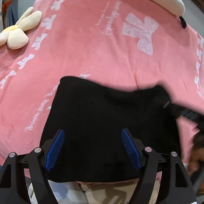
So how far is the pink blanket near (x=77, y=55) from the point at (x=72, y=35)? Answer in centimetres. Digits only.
13.4
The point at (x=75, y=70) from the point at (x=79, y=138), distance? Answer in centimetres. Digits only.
27.2
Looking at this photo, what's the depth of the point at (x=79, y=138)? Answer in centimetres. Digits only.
14.2
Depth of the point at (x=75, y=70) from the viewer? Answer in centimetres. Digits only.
34.1
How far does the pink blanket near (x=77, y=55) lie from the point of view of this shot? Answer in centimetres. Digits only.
39.9
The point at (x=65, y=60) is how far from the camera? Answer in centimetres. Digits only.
37.4
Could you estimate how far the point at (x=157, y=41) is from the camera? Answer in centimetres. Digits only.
44.0
